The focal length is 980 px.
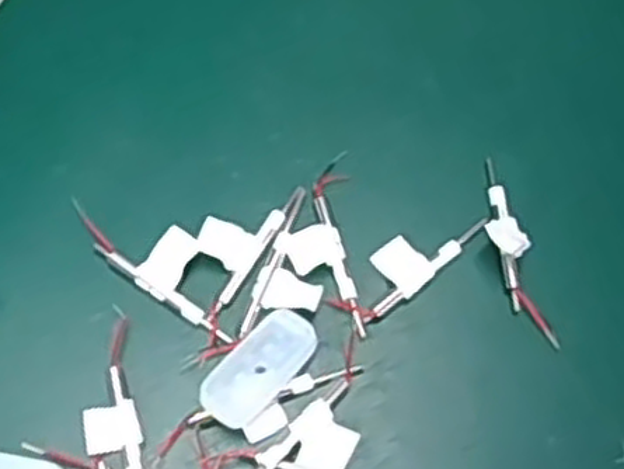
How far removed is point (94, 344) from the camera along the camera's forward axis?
1.053ft

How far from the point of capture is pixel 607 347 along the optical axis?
0.344 metres

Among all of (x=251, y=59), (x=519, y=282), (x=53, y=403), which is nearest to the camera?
(x=53, y=403)

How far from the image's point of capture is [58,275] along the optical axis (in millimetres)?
332

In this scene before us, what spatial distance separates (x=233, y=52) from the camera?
384 millimetres

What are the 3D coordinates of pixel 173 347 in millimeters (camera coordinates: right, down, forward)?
(-46, 37, 324)

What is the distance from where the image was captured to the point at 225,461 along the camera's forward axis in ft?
1.015

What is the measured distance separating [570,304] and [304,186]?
10.3cm

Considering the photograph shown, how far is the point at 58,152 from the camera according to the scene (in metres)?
0.353

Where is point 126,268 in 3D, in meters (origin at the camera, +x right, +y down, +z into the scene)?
(-0.063, 0.012, 0.333)

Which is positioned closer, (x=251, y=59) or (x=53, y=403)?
(x=53, y=403)

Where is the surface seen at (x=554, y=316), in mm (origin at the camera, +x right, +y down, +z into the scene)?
(85, 29, 342)

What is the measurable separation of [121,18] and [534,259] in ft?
0.603

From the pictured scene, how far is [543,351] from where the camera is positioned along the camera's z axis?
0.337 metres

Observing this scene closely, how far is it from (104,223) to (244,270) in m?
0.052

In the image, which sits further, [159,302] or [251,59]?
[251,59]

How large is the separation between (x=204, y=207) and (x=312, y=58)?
82 millimetres

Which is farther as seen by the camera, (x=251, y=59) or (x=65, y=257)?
(x=251, y=59)

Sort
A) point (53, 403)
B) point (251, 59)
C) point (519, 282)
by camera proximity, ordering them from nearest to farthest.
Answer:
point (53, 403) < point (519, 282) < point (251, 59)

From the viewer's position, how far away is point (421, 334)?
0.335m

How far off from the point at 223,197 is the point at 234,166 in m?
0.015

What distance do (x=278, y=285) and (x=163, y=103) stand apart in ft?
0.288

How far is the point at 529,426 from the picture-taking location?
1.071 ft
